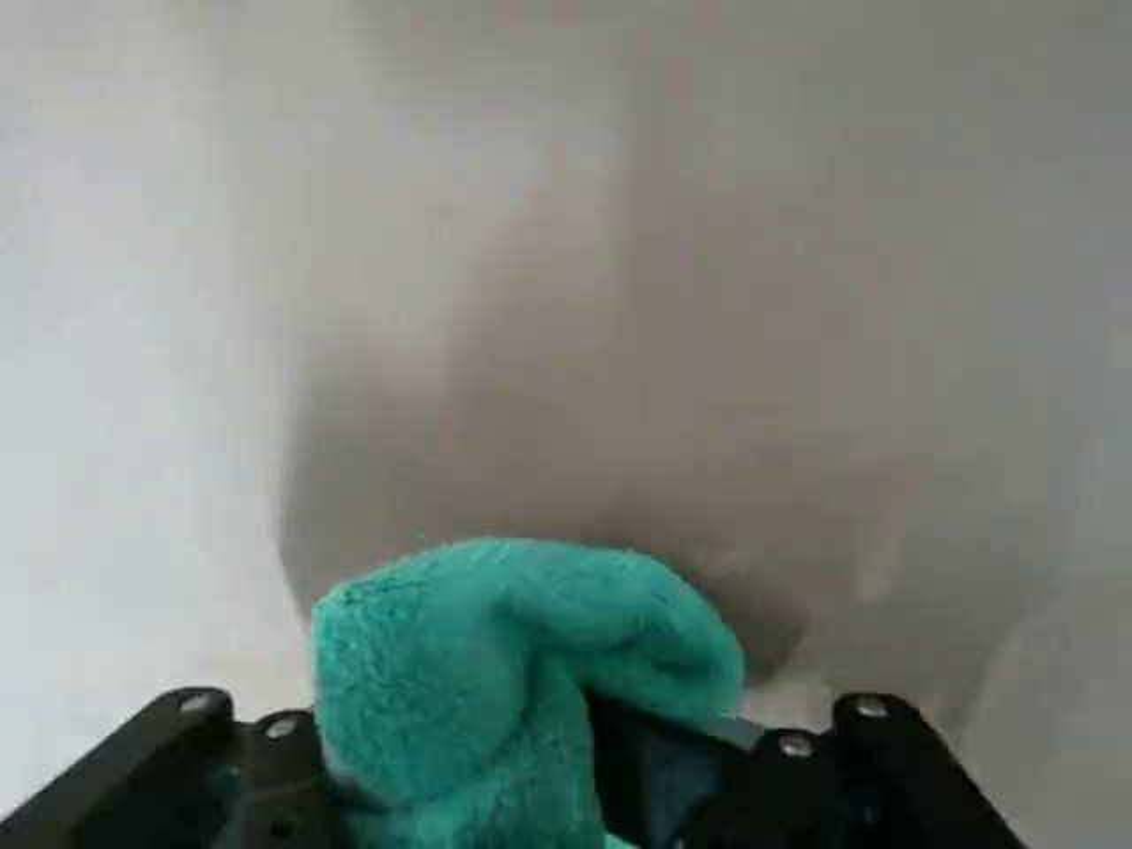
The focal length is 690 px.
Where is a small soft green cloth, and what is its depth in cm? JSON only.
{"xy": [457, 655], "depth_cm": 10.4}
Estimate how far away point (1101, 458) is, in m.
0.12
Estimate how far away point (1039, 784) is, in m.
0.15
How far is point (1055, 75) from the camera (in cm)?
9.5
